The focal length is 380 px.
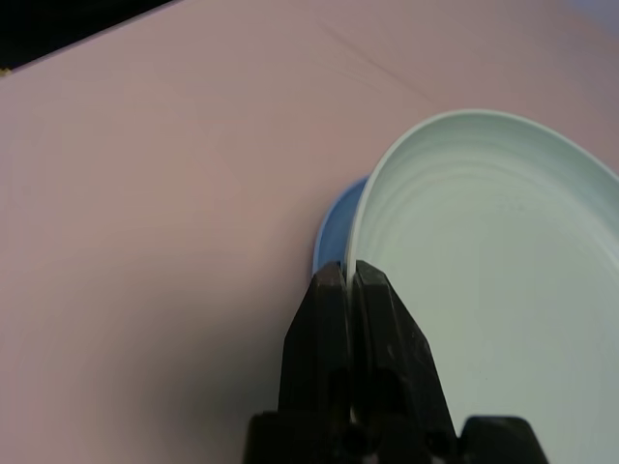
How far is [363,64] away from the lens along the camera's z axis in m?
0.38

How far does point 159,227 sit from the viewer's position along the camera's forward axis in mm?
210

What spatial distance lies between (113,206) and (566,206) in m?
0.24

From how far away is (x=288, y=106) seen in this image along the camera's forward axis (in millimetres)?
303

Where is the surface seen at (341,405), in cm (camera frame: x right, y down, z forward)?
(0.7, 3.6, 7.9)

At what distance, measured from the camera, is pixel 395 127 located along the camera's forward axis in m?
0.34

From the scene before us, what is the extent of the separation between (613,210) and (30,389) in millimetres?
278

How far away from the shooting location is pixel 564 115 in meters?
0.47

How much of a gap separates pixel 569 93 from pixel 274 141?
47.2cm

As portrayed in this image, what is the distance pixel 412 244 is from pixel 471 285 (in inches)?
1.31

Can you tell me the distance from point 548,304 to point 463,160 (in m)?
0.08

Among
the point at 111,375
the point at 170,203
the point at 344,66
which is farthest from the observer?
the point at 344,66

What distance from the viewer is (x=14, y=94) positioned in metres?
0.23

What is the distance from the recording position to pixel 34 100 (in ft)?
0.75

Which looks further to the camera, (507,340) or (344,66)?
(344,66)

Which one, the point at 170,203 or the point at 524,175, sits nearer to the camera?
the point at 524,175

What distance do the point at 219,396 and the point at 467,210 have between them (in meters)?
0.15

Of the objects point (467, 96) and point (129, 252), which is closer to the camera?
point (129, 252)

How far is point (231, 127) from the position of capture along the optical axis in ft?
0.89

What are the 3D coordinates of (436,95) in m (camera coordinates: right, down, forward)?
(0.132, -0.143, 0.393)

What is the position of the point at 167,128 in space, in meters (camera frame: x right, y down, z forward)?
(-0.094, -0.069, 0.250)

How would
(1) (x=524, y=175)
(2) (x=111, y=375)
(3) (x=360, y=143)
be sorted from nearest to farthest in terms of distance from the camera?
(2) (x=111, y=375) → (1) (x=524, y=175) → (3) (x=360, y=143)

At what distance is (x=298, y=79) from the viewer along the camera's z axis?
32.7cm
